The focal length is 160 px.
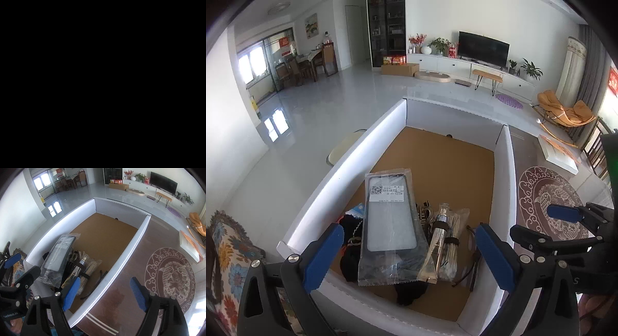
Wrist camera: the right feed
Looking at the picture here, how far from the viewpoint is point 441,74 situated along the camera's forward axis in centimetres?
233.1

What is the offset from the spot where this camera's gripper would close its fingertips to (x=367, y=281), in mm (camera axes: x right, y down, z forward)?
(-45, 79, 18)

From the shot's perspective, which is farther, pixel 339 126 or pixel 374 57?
pixel 374 57

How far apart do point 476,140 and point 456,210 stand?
0.231 meters

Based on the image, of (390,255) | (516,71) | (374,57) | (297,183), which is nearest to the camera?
(390,255)

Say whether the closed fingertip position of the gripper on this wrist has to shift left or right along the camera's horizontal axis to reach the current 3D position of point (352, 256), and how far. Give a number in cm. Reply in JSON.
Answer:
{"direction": "left", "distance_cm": 9.1}

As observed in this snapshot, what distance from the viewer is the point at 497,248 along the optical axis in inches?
2.80

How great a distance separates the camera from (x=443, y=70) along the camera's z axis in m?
2.293

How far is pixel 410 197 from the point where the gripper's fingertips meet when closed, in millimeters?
95

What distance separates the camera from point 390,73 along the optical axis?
8.014ft

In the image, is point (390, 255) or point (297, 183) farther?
point (297, 183)

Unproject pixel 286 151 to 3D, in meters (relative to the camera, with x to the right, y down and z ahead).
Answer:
(-1.435, -0.332, 1.453)

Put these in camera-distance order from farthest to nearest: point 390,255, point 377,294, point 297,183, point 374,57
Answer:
point 374,57 → point 297,183 → point 377,294 → point 390,255

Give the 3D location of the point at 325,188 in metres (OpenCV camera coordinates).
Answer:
(-0.145, 0.017, 0.255)

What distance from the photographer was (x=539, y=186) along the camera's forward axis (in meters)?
0.351

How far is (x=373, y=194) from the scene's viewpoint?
8.89 inches

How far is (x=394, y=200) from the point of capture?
21.9 cm

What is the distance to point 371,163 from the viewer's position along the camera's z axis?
374mm

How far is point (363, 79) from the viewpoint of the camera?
253.0 cm

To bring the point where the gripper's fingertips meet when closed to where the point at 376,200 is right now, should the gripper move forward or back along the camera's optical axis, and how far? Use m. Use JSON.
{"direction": "forward", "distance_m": 0.089}

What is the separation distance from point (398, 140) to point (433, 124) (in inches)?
4.56

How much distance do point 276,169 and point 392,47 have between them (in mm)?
2904

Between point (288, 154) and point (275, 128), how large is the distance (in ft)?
3.366

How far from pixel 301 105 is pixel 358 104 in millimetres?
1381

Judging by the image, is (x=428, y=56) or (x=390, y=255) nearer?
(x=390, y=255)

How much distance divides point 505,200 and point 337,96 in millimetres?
2695

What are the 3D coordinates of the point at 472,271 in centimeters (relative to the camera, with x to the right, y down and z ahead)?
(11.8, 16.8, 23.8)
